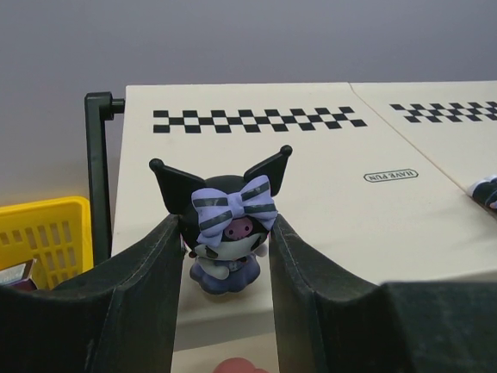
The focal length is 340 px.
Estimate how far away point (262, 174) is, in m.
0.13
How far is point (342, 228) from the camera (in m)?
0.19
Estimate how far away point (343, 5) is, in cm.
41.3
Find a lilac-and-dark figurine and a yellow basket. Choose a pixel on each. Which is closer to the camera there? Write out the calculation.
Lilac-and-dark figurine: at (226, 214), depth ≈ 11.7 cm
Yellow basket: at (48, 231), depth ≈ 47.7 cm
Depths: 11.7 < 47.7
Answer: lilac-and-dark figurine
